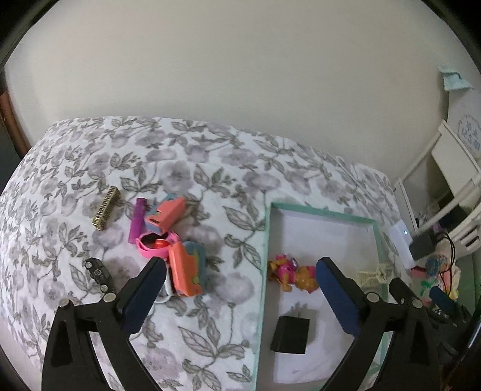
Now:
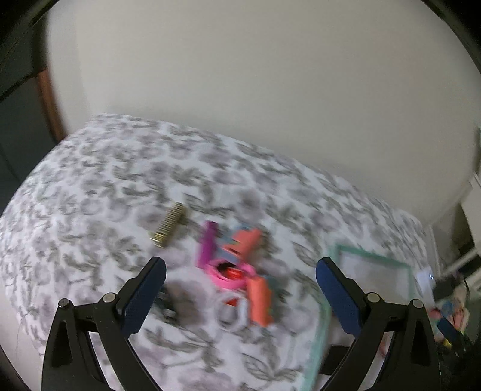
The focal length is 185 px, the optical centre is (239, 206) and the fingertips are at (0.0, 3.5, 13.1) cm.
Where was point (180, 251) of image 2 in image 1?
[117, 231]
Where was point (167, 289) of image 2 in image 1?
[105, 267]
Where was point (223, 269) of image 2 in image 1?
[152, 242]
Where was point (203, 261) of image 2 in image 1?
[134, 236]
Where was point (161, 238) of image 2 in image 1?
[98, 221]
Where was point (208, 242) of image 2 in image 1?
[138, 218]
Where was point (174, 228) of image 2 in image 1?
[110, 210]
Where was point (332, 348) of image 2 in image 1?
[280, 319]
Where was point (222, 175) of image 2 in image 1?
[154, 154]
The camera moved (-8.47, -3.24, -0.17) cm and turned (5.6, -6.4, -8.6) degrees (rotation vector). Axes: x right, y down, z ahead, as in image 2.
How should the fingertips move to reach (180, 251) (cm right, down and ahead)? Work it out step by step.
Match in image 1: (117, 231)
Lens distortion: too large to triangulate
Estimated depth ≈ 26.7 cm
Right of the camera ≈ -9.0 cm
Down from the camera ≈ 6.8 cm
Offset = (right, down, depth) - fingertips = (-9.0, 6.8, 26.7) - (0.0, 3.5, 13.1) = (-9.0, 3.3, 13.6) cm
Is that point where the fingertips would close? no
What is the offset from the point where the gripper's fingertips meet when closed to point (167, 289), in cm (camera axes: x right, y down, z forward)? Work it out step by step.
Match in image 1: (105, 267)
Lens distortion: too large to triangulate
Estimated depth ≈ 23.0 cm
Right of the camera ≈ -10.3 cm
Down from the camera ≈ 11.7 cm
Offset = (right, down, depth) - fingertips = (-10.3, 11.7, 23.0) - (0.0, 3.5, 13.1) = (-10.3, 8.2, 9.9) cm
Is that point where the fingertips would close? no
